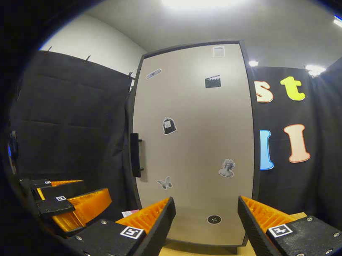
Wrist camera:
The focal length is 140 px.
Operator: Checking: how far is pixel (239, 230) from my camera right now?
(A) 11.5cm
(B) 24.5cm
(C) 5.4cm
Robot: B
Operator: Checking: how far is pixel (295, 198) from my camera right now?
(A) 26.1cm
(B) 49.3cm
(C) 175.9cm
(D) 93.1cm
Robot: B
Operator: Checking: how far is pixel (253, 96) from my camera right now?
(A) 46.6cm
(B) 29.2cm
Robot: B
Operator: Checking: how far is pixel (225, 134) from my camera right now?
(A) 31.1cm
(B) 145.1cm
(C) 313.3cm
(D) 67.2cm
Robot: A
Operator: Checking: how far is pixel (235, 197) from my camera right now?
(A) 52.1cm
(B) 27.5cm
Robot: B
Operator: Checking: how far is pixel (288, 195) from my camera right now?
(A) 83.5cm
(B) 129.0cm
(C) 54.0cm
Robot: C
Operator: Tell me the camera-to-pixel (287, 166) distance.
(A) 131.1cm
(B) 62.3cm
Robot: B
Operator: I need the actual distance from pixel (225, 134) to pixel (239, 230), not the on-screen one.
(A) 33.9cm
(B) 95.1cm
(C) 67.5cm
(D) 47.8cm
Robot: A
